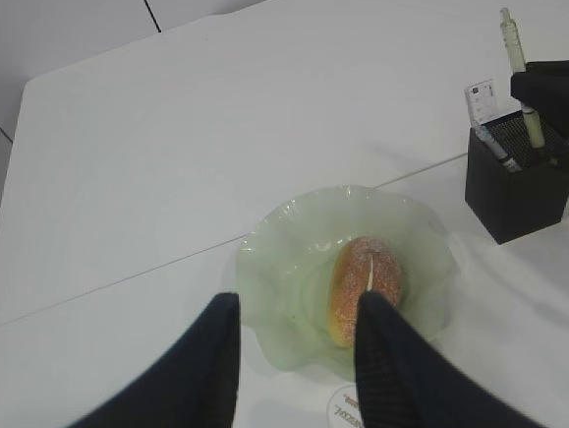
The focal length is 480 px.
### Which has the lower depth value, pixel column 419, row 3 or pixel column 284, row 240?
pixel column 284, row 240

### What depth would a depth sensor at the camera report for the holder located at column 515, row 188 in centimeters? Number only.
44.5

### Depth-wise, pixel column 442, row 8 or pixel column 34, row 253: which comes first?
pixel column 34, row 253

